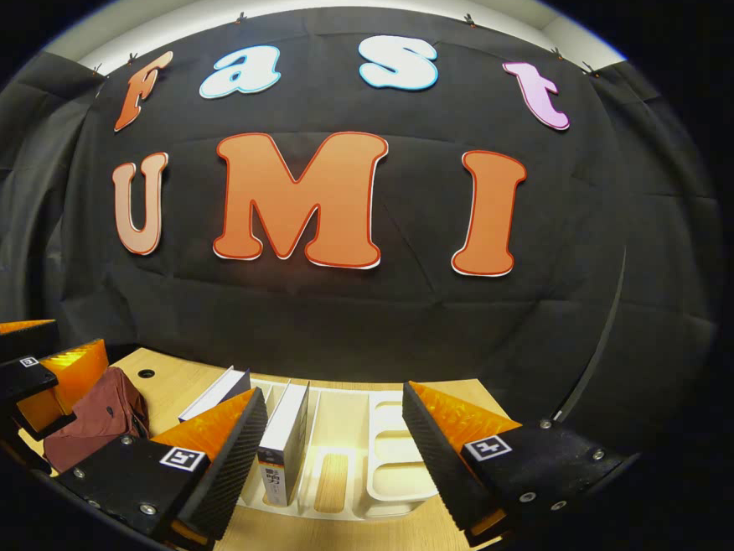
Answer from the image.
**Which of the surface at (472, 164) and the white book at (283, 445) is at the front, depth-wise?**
The white book at (283, 445).

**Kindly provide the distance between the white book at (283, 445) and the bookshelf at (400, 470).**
17.3 cm.

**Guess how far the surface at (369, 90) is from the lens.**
46.8 cm.

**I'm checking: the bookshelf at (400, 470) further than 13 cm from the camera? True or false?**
True.

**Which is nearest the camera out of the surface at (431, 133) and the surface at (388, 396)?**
The surface at (388, 396).

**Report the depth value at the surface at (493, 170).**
51.5 cm.

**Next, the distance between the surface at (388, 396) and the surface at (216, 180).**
58.0 cm.

